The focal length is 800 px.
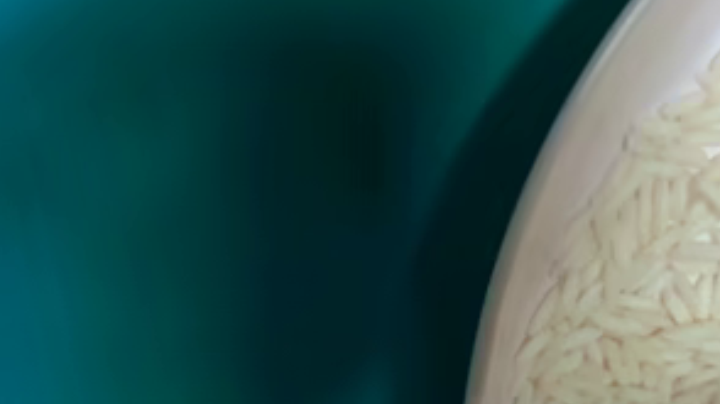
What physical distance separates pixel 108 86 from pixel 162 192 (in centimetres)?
1.4

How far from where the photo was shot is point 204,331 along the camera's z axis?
103 mm

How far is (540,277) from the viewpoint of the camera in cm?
9.5

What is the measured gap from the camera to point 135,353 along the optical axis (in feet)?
0.341

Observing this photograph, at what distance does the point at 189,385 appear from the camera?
104mm

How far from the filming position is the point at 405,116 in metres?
0.097

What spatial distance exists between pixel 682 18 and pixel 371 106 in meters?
0.039

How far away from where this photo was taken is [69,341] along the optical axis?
0.342ft

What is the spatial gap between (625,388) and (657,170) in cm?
2.8

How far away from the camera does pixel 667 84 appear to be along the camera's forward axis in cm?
9.5

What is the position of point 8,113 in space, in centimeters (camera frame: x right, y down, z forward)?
(-4.1, -1.0, 10.1)

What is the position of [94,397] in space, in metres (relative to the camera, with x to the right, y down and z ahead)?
(-0.033, 0.025, 0.105)

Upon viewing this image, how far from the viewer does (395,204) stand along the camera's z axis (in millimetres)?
99

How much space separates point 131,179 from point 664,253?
0.218 ft

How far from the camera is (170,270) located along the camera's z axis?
0.335 ft

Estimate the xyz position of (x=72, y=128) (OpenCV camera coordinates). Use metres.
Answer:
(-0.034, -0.009, 0.101)

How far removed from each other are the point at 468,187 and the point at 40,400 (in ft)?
0.197

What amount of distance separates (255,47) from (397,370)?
4.4 centimetres
